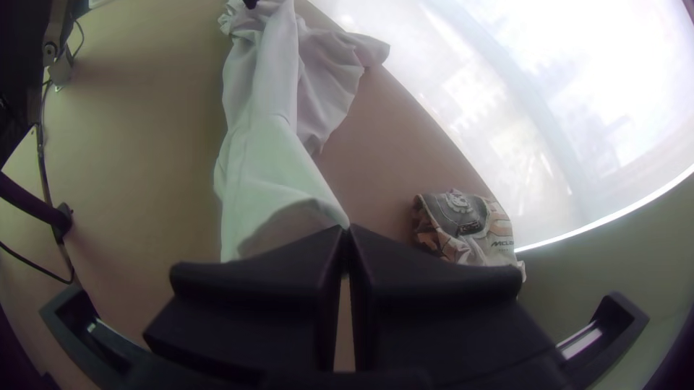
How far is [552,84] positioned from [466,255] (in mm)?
520

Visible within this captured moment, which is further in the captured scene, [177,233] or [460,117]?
[460,117]

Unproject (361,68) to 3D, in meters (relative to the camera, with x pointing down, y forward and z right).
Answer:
(-0.210, 0.508, 0.030)

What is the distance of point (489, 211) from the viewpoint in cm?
40.9

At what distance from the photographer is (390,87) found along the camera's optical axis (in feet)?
1.82

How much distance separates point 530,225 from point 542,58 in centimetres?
58.1

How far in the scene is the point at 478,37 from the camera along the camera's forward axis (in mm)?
551

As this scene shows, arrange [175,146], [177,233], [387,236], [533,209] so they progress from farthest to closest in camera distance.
[533,209] → [387,236] → [175,146] → [177,233]

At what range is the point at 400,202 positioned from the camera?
0.43 metres

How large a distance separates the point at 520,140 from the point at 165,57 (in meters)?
0.92

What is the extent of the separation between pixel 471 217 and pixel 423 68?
531mm

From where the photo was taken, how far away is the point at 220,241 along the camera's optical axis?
29.0 cm

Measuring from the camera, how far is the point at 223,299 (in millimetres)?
36

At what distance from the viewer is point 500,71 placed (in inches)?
22.01

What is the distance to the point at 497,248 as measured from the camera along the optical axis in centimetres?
36.1

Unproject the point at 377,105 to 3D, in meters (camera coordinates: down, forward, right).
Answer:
(-0.125, 0.509, 0.063)

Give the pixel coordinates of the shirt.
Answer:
[264, 166]

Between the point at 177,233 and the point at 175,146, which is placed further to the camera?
the point at 175,146
